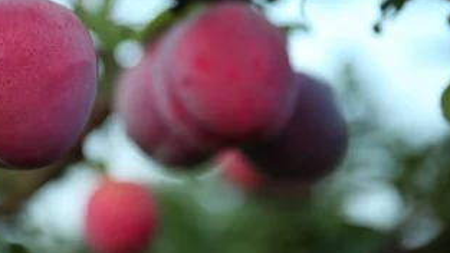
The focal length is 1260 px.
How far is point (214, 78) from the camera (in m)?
0.39
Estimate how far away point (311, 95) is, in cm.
42.8
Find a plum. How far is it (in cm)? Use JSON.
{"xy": [10, 79], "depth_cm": 30.7}
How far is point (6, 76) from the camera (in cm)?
30.7
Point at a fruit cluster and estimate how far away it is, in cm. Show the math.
Pixel: (232, 98)
Edge pixels: (128, 69), (347, 135)
Span in the image = sqrt((347 - 128)**2 + (135 - 69)**2) = 229 px
Actual span ~ 7.2 cm
Depth = focal length * actual span / span in the image = 1260 * 7.2 / 229 = 39.6 cm
